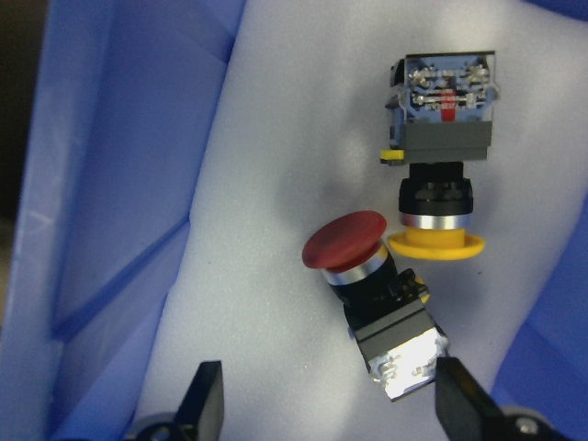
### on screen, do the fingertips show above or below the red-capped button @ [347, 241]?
Below.

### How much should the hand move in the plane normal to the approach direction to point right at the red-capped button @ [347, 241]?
0.9 cm right, 4.8 cm up.

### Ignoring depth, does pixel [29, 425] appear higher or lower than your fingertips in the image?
Lower.

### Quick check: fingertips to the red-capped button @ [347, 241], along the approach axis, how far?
1.8 cm forward.

